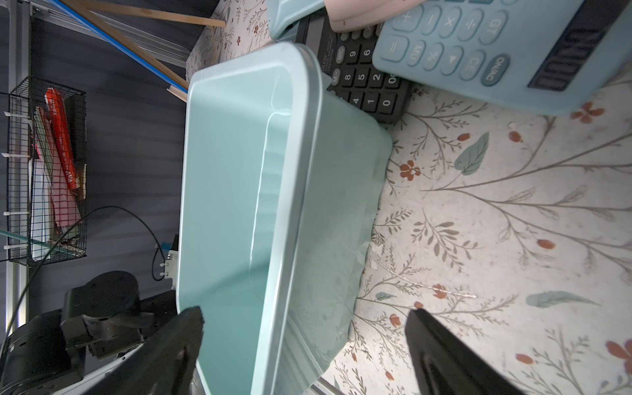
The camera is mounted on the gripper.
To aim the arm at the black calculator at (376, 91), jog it 6.8 cm right and 7.4 cm up.
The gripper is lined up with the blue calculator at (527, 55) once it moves 13.5 cm right and 9.8 cm up.
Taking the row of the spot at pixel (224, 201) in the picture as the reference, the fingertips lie below it.
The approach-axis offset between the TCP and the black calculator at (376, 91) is 17.9 cm.
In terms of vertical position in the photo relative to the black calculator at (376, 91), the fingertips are further down.
